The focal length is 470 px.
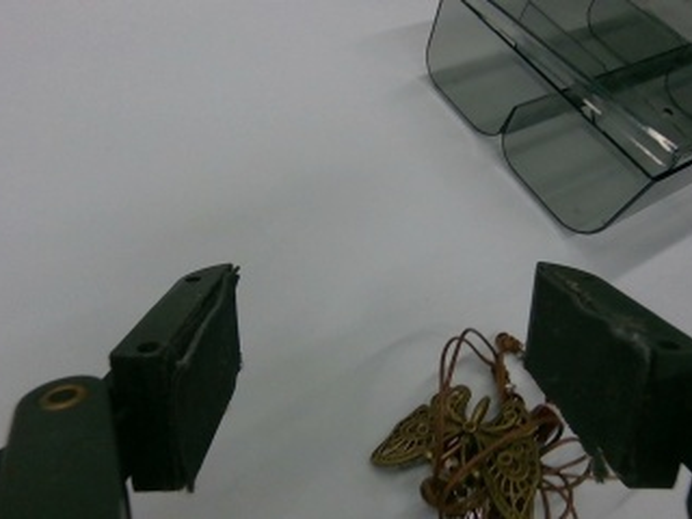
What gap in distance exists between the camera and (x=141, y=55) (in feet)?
0.733

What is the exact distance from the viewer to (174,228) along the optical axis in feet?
0.578

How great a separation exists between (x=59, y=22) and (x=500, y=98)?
0.215 meters

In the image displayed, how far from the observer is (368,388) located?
15.5cm

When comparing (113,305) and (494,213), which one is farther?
(494,213)

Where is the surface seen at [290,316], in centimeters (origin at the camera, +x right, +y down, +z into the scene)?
(-1.9, 2.0, 16.4)

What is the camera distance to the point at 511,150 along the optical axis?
21.1 cm

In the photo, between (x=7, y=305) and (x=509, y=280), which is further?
(x=509, y=280)

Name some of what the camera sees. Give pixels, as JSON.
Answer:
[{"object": "tangled brown cord", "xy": [474, 440]}]

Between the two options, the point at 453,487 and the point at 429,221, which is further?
the point at 429,221

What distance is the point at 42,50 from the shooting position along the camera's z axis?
0.216m

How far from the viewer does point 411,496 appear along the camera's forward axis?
13.9 centimetres

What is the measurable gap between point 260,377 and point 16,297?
8.5cm

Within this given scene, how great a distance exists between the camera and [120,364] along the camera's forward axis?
6.6 centimetres

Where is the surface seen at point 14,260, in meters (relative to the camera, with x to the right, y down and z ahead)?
(-0.114, 0.000, 0.161)

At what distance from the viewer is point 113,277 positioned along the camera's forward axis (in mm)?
163

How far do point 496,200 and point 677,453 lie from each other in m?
0.147

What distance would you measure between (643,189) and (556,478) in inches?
4.13
